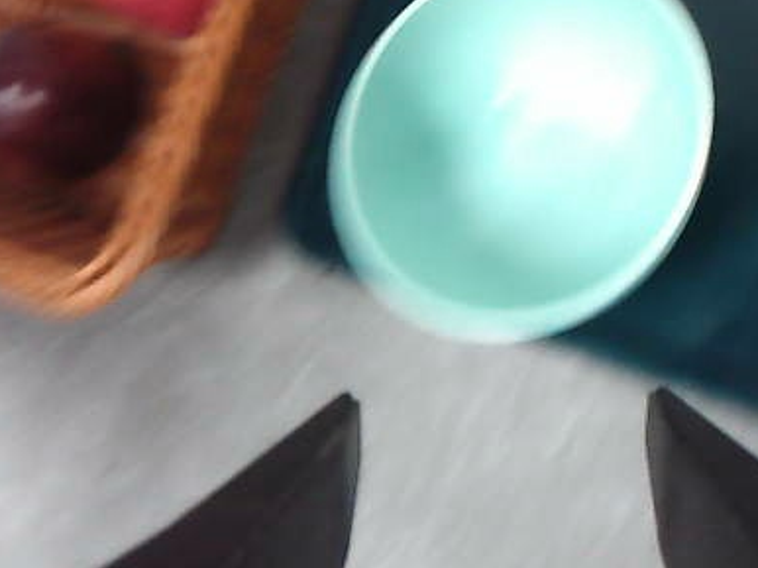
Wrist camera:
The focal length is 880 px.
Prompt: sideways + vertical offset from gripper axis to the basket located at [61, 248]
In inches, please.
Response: To line the gripper up with the basket located at [61, 248] in its own frame, it should move 6.8 inches left and 2.8 inches down.

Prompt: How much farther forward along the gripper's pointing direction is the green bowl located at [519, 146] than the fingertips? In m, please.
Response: The green bowl located at [519, 146]: 0.208 meters.

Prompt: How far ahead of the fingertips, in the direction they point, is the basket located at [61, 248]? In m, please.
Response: Approximately 0.219 meters.

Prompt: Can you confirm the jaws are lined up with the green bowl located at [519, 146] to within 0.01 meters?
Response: No.

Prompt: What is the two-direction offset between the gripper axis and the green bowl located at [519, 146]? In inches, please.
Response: Move the gripper 0.3 inches right and 1.0 inches down.

